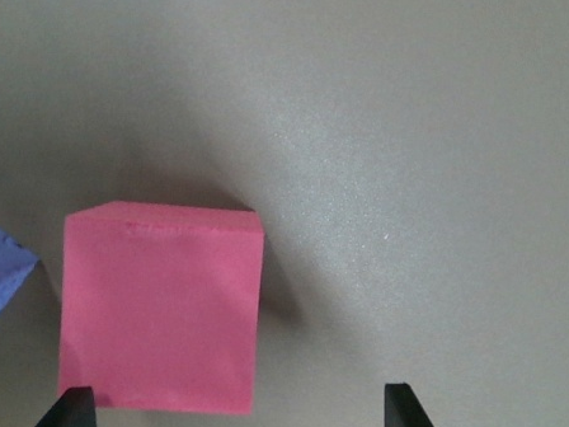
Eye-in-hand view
The hot-pink block located at (x=161, y=287) would vanish from the frame earliest under a pan in which direction, left or right? -> right
Where should a robot be, right or left of the hot-pink block located at (x=161, y=287), to pull it away from the side edge of the picture it's nearest? -> right
